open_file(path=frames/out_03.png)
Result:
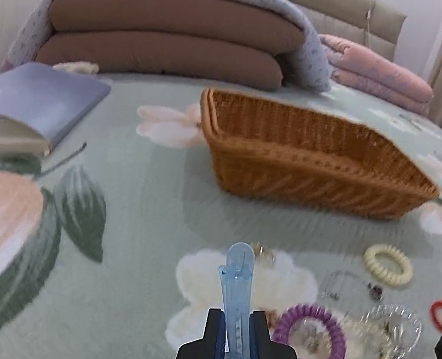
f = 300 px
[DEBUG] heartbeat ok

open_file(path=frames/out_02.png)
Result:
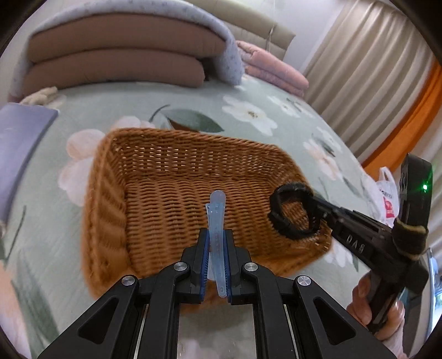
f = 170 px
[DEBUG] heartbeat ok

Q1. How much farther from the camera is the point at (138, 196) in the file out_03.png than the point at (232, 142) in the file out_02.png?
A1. 4.3cm

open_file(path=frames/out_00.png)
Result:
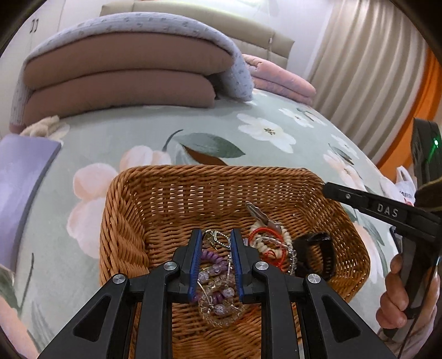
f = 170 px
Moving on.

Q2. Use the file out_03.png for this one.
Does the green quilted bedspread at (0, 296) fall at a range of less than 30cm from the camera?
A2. yep

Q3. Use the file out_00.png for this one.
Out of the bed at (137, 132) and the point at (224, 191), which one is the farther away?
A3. the bed at (137, 132)

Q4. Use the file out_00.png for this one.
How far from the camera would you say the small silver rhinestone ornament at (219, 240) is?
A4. 17.7cm

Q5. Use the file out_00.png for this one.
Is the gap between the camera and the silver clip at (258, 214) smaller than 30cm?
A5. yep

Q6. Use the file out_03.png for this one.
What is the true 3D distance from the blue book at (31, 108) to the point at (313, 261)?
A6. 37.8cm

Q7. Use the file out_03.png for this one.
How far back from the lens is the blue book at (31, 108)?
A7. 33.2cm

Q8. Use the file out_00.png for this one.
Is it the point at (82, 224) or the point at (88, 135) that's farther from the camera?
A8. the point at (88, 135)

